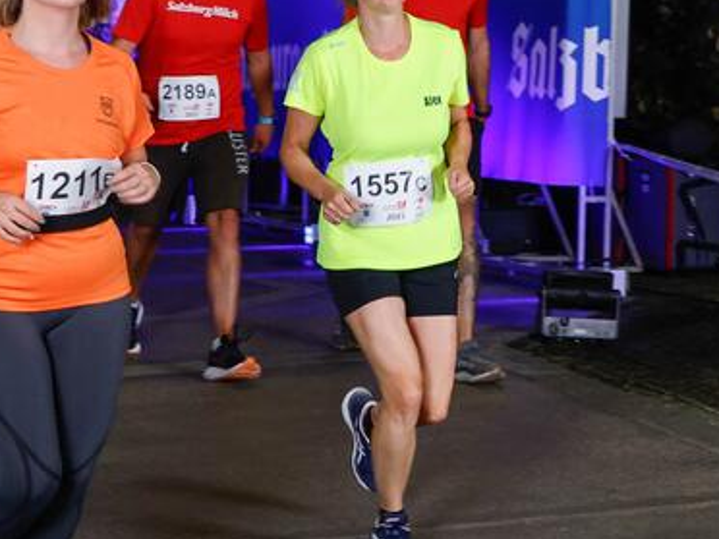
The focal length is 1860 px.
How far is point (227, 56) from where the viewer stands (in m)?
8.23

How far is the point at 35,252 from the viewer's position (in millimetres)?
4183

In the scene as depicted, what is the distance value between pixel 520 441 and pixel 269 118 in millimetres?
2146

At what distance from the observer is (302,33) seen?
566 inches

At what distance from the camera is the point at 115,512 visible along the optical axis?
5992mm

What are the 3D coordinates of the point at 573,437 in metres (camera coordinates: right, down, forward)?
(0.81, 0.64, 7.04)

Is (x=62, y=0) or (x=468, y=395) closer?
(x=62, y=0)

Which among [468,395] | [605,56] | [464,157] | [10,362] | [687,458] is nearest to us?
[10,362]

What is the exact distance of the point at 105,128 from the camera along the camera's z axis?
4.27m

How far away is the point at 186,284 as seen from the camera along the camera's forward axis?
1161 cm

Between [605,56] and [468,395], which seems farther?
[605,56]

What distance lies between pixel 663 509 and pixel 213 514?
4.71 feet

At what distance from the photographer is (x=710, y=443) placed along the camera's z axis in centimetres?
689

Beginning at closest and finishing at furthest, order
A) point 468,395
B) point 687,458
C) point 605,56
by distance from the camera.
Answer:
1. point 687,458
2. point 468,395
3. point 605,56

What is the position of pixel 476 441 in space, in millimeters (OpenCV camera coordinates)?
(439, 644, 6988)

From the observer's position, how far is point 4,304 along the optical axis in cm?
419

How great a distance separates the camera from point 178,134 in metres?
8.19

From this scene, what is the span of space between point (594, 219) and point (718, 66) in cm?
131

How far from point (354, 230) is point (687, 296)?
575 centimetres

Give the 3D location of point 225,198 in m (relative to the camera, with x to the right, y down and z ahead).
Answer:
(-0.59, -0.32, 8.25)

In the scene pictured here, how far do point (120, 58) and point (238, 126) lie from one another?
3880mm

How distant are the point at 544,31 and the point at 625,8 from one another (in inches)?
23.5

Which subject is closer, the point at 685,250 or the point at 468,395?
the point at 468,395
